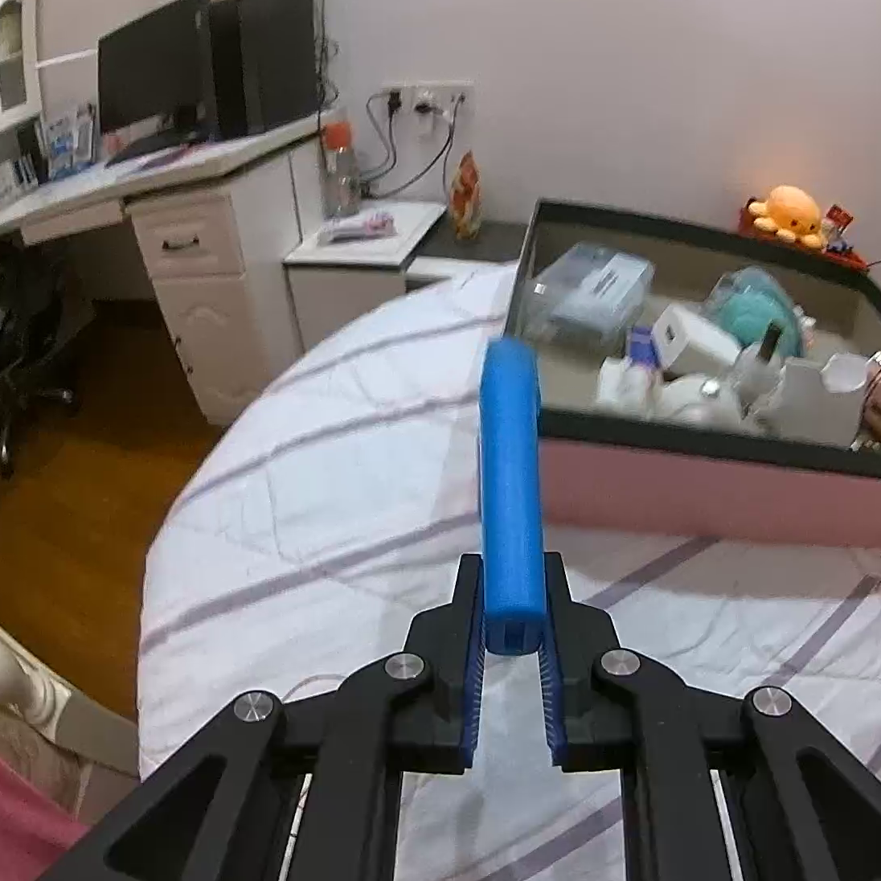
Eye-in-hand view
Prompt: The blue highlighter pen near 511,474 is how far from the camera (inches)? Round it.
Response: 4 in.

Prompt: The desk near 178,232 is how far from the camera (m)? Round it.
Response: 0.81 m.

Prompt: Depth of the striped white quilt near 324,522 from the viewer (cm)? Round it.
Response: 19 cm.

